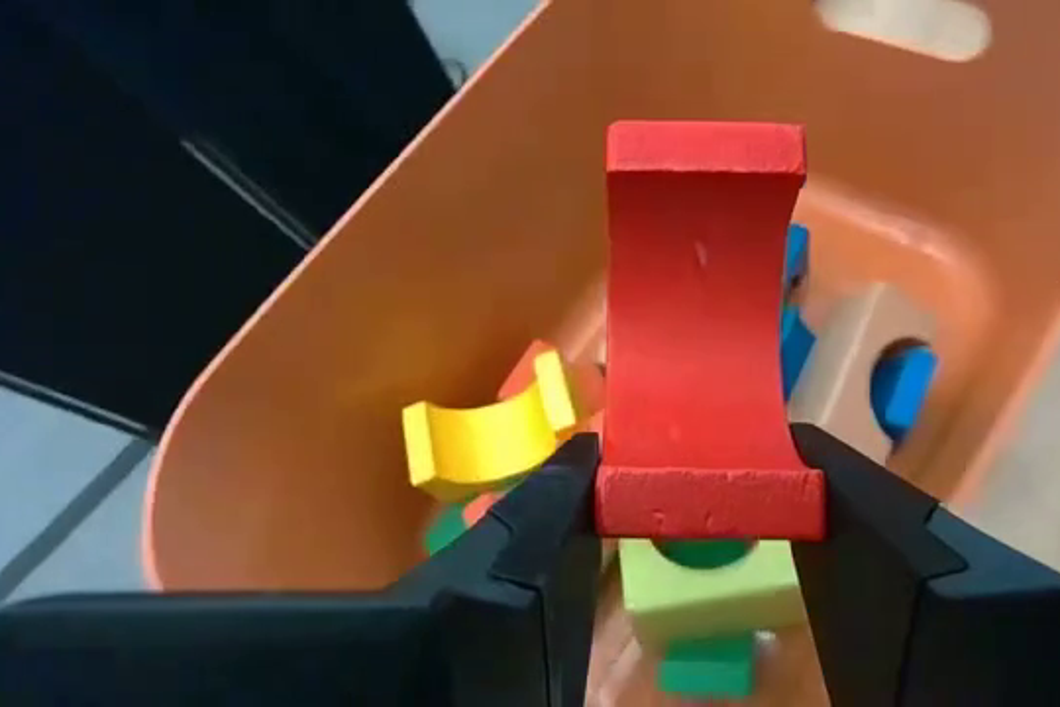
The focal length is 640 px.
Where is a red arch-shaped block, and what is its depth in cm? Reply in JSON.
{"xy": [701, 313], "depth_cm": 9.7}
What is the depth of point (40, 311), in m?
1.029
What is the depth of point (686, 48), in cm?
25.3
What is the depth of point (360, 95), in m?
1.281
